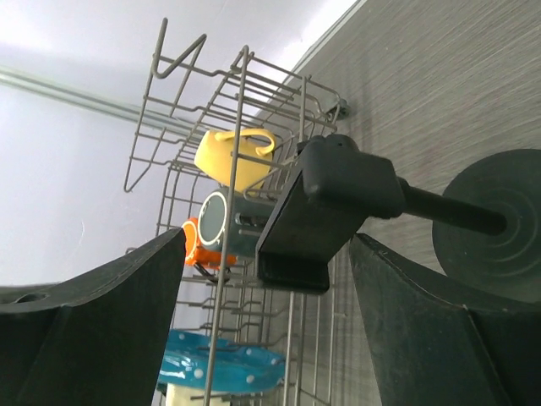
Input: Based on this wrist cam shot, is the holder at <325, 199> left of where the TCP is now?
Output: nope
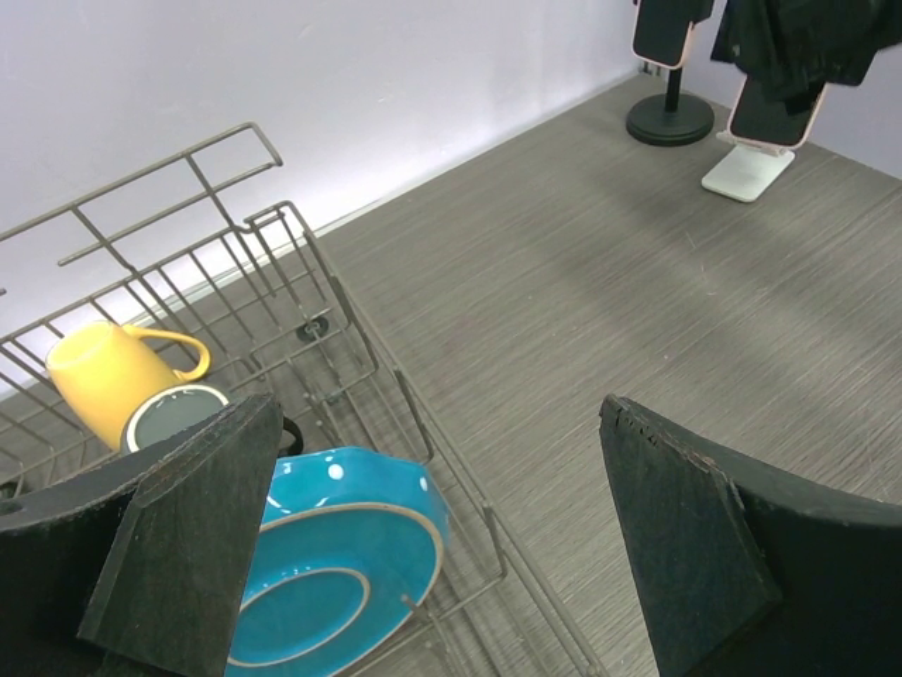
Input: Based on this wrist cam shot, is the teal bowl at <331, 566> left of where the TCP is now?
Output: yep
